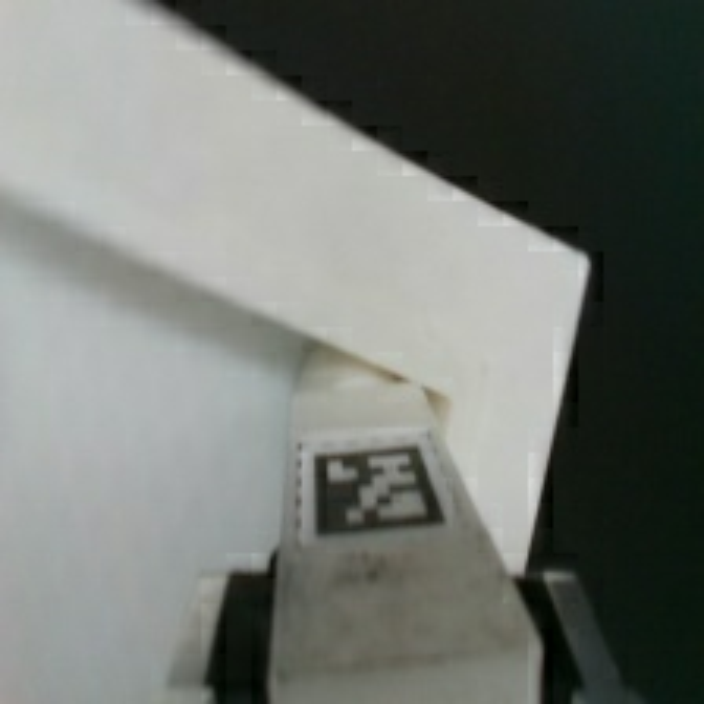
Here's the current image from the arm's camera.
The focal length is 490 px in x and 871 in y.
Question: Find the distance between the surface at (664, 337) and the camera. Give it in inches.
Answer: 6.1

Question: Between the surface at (224, 309) and the surface at (460, 227), which is nearer the lens?
Answer: surface at (460, 227)

Question: Please report the distance between the lens and the surface at (627, 111). Give it in inches.
Answer: 5.7

Question: How much further from the lens than the surface at (309, 108) is the surface at (105, 435), in inches?
Answer: 1.3

Question: What distance separates the surface at (300, 344) from the camera, in inches?
Answer: 5.6

